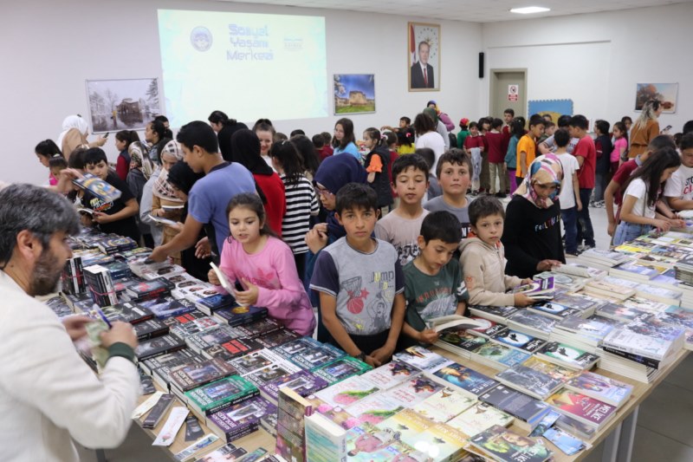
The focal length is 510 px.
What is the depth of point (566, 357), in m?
2.150
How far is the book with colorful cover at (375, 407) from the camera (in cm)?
177.6
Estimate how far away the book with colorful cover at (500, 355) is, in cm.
216.6
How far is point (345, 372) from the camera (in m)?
2.039
